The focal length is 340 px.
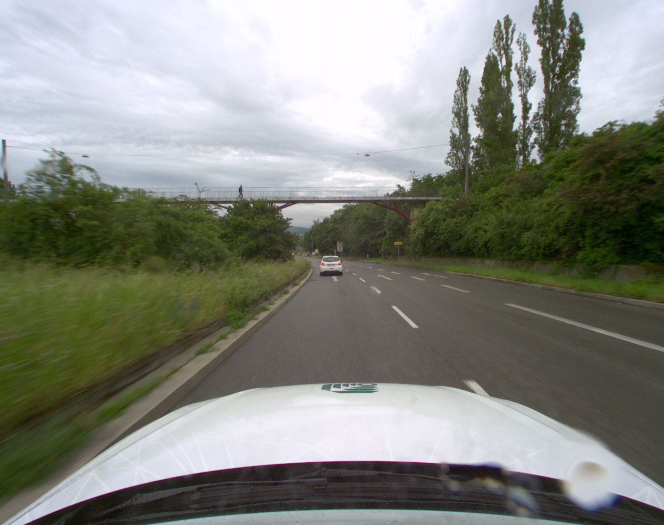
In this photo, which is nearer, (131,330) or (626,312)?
(131,330)

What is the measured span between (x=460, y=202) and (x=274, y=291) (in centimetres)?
2101

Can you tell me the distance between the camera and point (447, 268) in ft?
82.2

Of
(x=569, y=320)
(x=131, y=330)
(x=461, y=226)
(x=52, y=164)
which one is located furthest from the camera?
(x=461, y=226)

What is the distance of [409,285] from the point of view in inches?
641

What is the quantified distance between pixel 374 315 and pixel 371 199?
1336 inches

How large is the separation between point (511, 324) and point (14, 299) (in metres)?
8.42

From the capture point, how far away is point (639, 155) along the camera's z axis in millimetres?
11133

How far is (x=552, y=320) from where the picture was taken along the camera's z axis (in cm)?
739

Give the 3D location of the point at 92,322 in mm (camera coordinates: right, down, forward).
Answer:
(-3235, 791, 4768)

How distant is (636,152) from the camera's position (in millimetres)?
11126

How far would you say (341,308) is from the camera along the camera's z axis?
975 cm

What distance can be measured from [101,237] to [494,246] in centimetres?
2056

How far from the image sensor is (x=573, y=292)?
37.7ft

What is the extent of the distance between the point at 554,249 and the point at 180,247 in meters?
15.9

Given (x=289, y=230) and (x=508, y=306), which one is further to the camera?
(x=289, y=230)

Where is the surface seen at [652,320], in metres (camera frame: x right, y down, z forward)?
(6.74, 1.20, 6.94)

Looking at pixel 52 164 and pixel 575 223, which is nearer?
pixel 52 164

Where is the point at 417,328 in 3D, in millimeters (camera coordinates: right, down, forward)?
(1737, 1309, 6837)

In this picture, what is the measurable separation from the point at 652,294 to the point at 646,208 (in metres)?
3.64

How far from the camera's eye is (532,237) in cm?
1632

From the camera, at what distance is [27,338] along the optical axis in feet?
11.0

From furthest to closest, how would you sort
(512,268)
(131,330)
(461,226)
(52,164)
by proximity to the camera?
(461,226) > (512,268) > (52,164) > (131,330)
